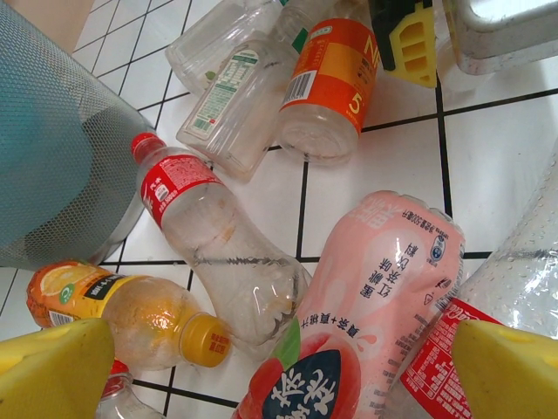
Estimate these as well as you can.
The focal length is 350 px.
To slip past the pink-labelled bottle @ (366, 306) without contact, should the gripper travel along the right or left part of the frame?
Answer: Left
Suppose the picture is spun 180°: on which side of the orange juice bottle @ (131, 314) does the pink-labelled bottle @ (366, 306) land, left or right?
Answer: Left
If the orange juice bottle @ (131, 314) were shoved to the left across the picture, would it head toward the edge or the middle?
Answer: The edge
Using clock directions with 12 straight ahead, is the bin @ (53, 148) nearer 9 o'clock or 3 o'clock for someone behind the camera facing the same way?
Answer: 9 o'clock
